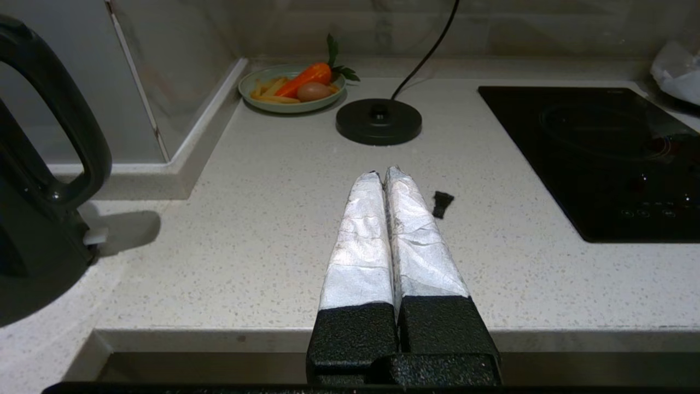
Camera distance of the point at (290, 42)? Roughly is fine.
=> About 73 cm.
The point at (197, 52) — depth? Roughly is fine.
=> Depth: 51 cm.
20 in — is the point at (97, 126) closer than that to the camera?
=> yes
